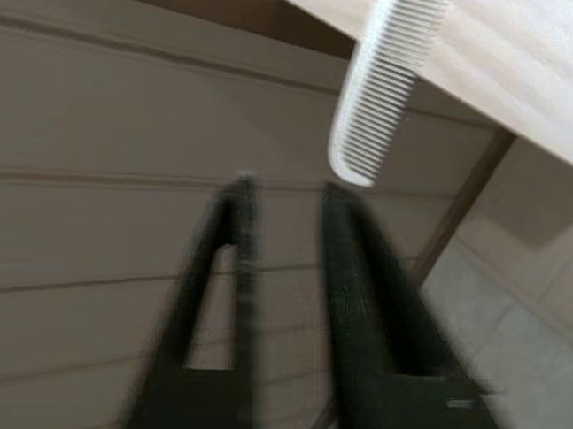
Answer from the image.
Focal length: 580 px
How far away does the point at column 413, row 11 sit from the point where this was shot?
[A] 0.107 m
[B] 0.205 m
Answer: [B]
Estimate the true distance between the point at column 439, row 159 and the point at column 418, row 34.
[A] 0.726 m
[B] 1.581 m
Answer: [A]
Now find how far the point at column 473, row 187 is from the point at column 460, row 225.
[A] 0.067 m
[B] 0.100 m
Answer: [B]
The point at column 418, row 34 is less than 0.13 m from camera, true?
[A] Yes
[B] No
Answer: [B]
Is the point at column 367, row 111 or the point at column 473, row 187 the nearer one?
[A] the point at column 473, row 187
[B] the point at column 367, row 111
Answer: [B]
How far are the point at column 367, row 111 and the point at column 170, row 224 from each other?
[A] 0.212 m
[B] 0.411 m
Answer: [B]
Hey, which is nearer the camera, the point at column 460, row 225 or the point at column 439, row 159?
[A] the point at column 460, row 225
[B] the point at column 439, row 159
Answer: [B]
